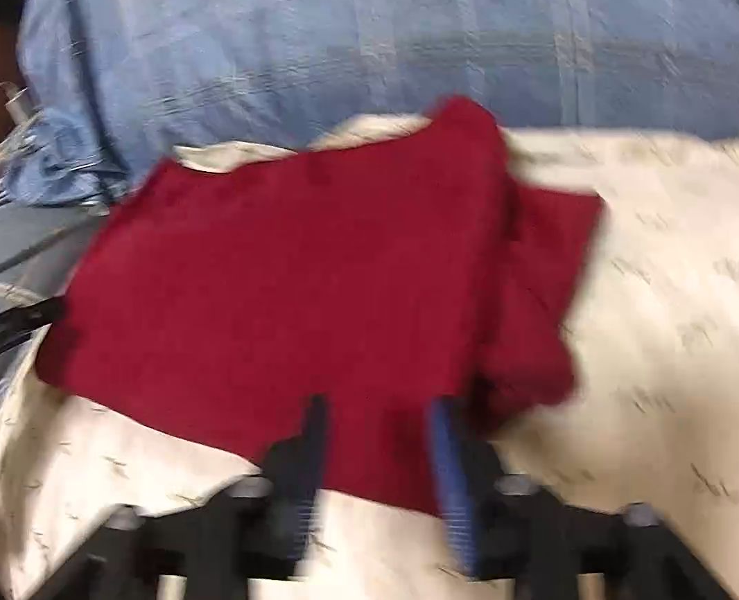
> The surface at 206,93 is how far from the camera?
Looks like 38.2 cm.
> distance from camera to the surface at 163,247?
Looks like 27.0 cm.
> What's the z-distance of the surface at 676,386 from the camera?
That's 14.3 cm.
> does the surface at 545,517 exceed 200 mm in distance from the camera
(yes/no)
No.
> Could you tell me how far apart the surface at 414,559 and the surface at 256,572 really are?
I get 9.5 cm.
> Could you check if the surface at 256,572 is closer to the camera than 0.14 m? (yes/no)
Yes.
